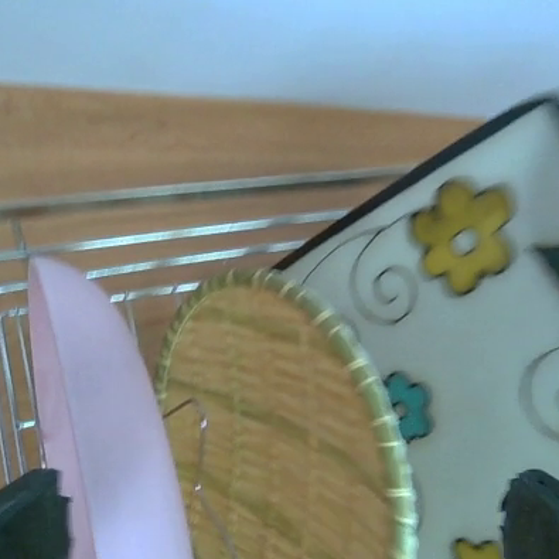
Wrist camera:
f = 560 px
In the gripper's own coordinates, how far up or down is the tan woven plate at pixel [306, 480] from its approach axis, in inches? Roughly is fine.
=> Go 4 in down.
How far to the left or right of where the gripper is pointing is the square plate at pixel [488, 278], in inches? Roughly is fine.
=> Something like 3 in right.
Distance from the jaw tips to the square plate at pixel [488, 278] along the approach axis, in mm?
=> 144 mm forward.
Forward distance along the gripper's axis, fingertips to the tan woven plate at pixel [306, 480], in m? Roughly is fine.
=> The tan woven plate at pixel [306, 480]: 0.11 m.
